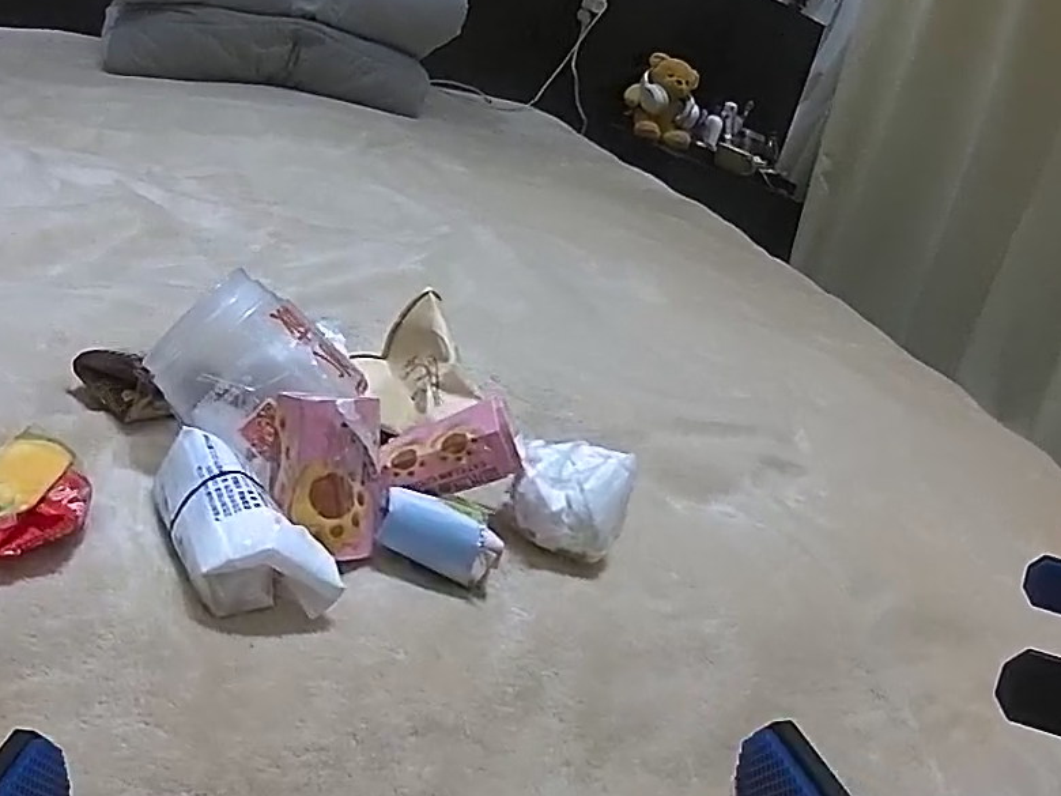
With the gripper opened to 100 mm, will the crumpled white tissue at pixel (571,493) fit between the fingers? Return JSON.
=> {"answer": true}
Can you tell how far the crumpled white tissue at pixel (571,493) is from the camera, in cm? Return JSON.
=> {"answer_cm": 33.8}
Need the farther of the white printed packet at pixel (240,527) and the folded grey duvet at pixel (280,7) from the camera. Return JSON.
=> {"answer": "folded grey duvet"}
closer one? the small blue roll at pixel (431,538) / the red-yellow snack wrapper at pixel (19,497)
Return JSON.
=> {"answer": "red-yellow snack wrapper"}
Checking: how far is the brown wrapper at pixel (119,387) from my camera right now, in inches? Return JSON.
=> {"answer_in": 14.3}
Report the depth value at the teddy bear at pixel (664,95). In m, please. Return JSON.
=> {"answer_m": 1.956}
